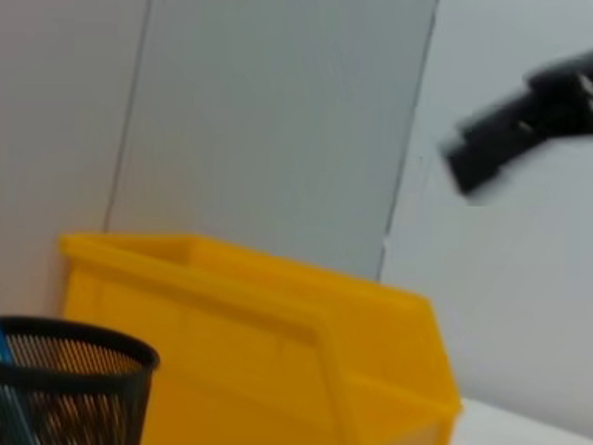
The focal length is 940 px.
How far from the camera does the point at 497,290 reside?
0.88m

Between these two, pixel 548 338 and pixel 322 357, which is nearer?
pixel 322 357

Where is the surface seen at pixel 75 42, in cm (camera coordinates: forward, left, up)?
(52.7, 12.5, 10.2)

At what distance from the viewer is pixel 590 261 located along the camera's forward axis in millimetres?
838

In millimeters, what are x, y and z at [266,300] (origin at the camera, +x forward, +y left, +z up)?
(480, 15, -39)

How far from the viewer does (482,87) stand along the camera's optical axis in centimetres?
88.4

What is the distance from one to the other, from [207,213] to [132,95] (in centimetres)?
12.4

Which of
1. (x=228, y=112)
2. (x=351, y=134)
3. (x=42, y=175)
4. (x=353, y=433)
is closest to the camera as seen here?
(x=353, y=433)

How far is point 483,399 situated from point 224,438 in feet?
1.43

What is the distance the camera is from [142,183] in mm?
605

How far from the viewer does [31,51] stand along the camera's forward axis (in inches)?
19.79

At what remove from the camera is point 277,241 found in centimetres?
76.1

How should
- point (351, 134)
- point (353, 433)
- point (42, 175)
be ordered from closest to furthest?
point (353, 433) → point (42, 175) → point (351, 134)

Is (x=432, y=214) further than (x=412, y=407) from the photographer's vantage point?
Yes

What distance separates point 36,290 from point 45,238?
31mm

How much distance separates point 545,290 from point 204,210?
1.143 feet

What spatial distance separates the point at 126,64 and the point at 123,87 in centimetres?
1.4

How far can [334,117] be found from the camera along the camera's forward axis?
794mm

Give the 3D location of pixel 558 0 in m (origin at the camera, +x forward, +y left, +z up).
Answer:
(0.853, -0.234, 0.199)

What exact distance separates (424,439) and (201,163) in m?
0.24

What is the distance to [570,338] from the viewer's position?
33.24 inches

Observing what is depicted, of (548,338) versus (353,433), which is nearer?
(353,433)

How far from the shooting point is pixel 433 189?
2.970 ft
